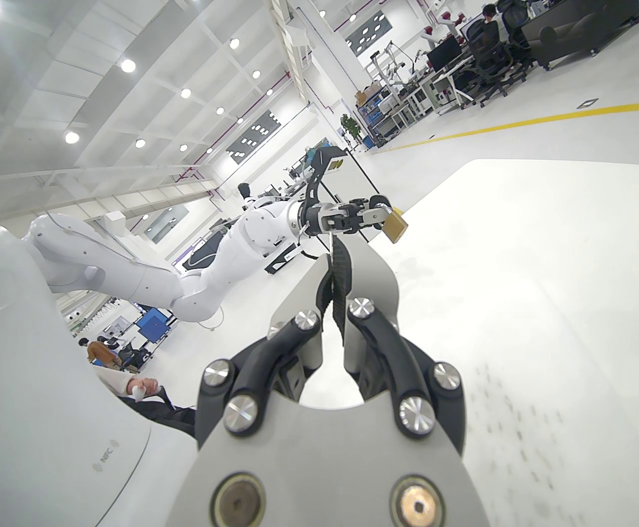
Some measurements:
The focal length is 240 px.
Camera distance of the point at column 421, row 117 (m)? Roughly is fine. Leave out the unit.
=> 6.1
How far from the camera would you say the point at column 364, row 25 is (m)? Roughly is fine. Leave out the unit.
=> 5.9
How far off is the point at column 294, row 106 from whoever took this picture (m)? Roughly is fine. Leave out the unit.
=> 6.4
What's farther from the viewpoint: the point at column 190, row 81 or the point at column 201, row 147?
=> point at column 201, row 147
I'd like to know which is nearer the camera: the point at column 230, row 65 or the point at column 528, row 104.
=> point at column 528, row 104
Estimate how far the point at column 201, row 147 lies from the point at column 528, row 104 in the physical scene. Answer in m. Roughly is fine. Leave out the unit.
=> 6.8
